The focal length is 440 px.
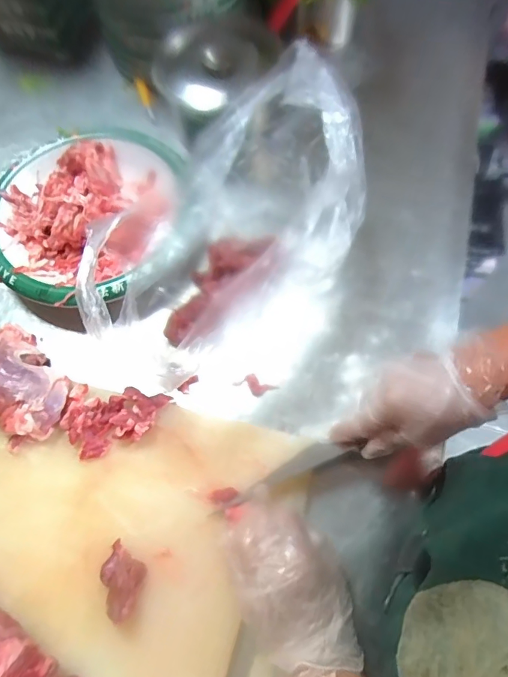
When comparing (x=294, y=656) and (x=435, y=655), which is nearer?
(x=435, y=655)

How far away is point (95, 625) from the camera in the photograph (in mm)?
384

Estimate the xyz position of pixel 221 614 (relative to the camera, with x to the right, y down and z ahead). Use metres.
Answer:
(-0.029, 0.243, 0.389)

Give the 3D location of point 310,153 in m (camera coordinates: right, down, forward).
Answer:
(0.067, -0.218, 0.521)

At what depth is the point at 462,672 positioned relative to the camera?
208mm

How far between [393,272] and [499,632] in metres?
0.400

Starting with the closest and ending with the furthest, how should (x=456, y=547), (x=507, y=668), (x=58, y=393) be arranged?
(x=507, y=668)
(x=456, y=547)
(x=58, y=393)

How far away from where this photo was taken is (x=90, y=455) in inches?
17.15

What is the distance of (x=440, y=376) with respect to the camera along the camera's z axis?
0.350 meters

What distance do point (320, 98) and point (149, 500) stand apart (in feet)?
1.358

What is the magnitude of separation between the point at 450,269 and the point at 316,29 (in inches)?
18.91

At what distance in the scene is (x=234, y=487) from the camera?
41.8 cm

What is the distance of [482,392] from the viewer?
329mm

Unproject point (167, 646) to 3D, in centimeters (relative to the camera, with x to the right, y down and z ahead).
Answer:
(-7.4, 26.4, 38.0)

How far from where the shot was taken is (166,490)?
0.422 metres

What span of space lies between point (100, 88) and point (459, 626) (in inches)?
33.99

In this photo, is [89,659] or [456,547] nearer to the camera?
[456,547]

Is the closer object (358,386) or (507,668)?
(507,668)

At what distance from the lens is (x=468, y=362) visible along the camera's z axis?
13.42 inches

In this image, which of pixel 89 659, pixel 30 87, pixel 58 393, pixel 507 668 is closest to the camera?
pixel 507 668

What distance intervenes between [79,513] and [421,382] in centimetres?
33.7

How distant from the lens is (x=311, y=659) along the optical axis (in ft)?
1.034

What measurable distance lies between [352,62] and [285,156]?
509mm
